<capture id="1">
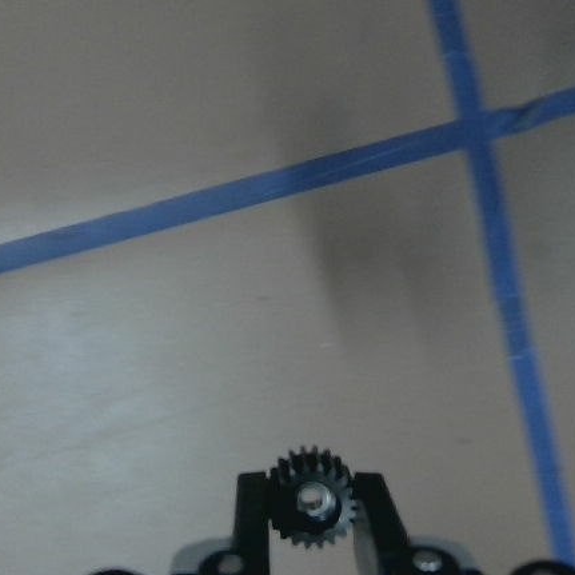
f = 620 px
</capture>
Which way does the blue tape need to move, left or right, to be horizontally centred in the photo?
Left

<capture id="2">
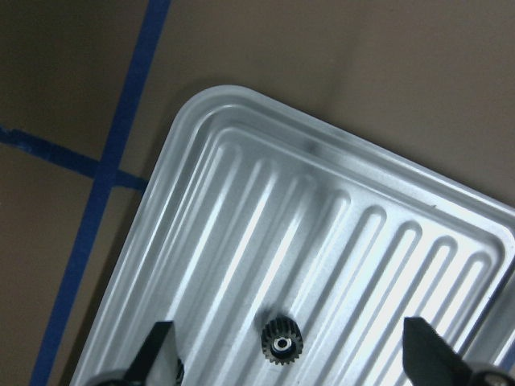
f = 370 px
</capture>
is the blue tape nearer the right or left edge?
Left

